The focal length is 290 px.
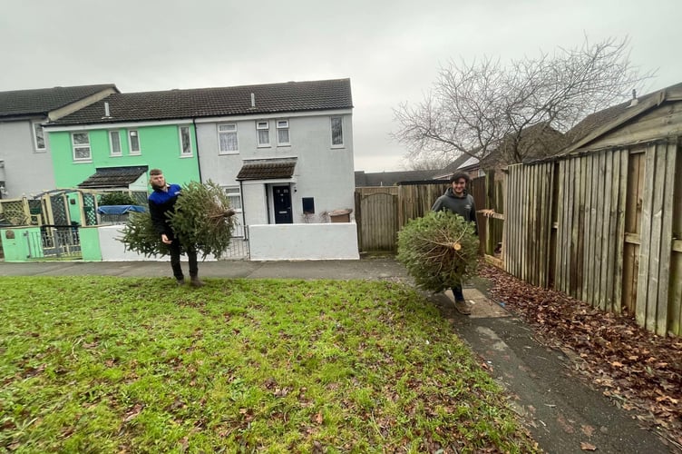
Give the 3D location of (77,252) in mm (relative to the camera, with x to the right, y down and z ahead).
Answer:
(-8862, 869, 9891)

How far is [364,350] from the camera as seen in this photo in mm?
3350

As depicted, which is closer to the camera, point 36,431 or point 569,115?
point 36,431

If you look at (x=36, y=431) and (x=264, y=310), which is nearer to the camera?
(x=36, y=431)

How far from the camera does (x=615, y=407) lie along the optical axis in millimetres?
2473

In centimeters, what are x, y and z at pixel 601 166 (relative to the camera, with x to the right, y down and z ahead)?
(363, -84, 409)

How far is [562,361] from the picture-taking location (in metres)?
3.18

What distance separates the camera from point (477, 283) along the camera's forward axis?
5934 millimetres

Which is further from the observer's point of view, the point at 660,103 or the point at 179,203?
the point at 179,203

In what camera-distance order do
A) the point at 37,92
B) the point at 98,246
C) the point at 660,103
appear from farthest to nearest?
the point at 37,92, the point at 98,246, the point at 660,103

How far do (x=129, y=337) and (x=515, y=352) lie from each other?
4.47 metres

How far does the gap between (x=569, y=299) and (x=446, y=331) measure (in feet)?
7.61

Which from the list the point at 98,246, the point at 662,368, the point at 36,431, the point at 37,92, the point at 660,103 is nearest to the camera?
the point at 36,431

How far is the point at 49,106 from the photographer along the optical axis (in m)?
17.8

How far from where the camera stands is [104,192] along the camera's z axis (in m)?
12.2

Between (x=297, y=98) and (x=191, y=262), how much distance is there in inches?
517

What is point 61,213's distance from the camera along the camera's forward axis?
12258 millimetres

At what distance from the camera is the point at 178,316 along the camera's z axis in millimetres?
4137

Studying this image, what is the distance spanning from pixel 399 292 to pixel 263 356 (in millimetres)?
2852

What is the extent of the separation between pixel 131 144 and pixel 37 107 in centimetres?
778

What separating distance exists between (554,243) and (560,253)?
11.1 inches

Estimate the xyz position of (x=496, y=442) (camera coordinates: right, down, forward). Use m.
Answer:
(1.12, 1.55, 2.12)

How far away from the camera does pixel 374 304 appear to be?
15.5ft
